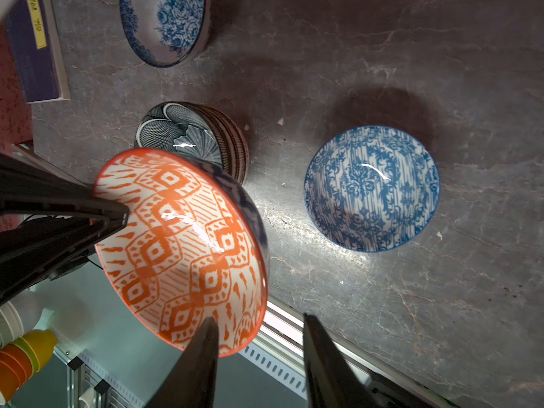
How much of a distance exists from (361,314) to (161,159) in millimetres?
322

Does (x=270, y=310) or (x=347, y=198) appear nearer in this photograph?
(x=347, y=198)

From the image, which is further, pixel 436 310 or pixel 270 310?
pixel 270 310

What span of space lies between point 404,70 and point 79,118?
510 millimetres

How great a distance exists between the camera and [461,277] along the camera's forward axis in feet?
0.909

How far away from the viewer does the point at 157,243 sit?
16.6 cm

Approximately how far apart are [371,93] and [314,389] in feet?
0.853

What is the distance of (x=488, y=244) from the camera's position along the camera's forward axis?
10.25 inches

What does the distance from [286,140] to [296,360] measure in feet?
1.061

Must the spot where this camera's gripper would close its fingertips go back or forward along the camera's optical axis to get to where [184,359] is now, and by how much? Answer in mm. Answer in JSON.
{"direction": "back", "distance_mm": 26}

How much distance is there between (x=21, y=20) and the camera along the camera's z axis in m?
0.363

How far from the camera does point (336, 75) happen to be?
0.259m

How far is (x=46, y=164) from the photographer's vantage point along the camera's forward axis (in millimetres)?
457

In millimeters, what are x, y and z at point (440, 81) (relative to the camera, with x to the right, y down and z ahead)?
(164, -112, 235)

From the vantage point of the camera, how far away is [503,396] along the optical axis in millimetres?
298

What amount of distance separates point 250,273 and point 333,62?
23.1 cm

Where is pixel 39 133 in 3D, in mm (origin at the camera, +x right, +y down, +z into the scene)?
(-481, -136, 438)

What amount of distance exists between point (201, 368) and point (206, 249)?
10.6 cm

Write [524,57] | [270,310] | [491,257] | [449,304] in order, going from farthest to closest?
[270,310] → [449,304] → [491,257] → [524,57]

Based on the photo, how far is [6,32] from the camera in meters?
0.394

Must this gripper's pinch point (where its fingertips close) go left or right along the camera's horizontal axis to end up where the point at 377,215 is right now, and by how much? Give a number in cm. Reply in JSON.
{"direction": "right", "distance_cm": 12.4}

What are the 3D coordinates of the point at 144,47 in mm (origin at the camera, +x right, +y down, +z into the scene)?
(-160, -182, 272)

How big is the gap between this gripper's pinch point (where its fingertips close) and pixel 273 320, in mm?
308

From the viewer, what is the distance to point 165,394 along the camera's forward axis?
0.059m

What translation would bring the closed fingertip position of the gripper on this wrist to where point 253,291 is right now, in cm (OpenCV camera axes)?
(-0.5, 0.0, 4.2)

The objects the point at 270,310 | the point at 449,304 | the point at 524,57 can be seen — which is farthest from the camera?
the point at 270,310

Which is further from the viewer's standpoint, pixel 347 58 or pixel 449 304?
pixel 449 304
